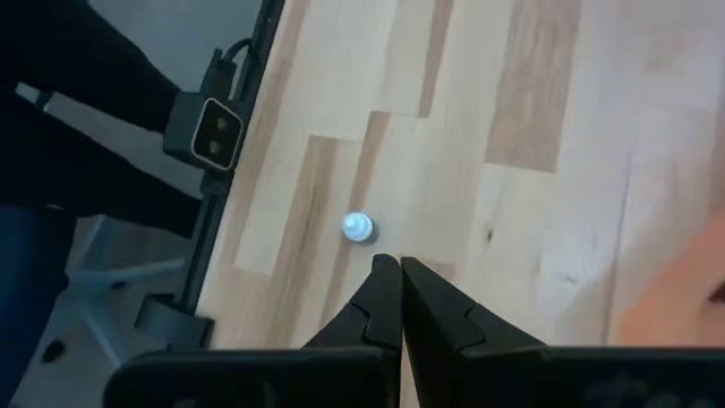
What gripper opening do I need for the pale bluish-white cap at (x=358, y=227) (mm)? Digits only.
20

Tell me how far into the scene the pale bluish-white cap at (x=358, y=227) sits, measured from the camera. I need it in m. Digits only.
0.224

